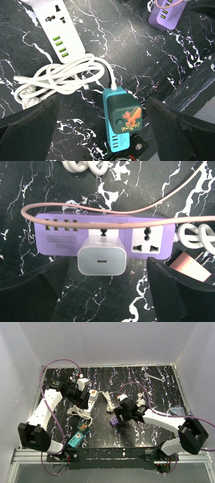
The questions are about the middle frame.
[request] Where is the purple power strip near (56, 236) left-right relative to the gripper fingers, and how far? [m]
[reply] 0.058 meters left.
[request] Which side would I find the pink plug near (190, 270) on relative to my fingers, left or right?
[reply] Right.
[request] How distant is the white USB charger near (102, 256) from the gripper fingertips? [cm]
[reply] 2.3 centimeters.
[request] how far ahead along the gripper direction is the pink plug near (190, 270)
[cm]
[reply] 0.6 centimeters.
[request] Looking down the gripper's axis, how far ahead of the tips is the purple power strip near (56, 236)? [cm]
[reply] 3.0 centimeters.
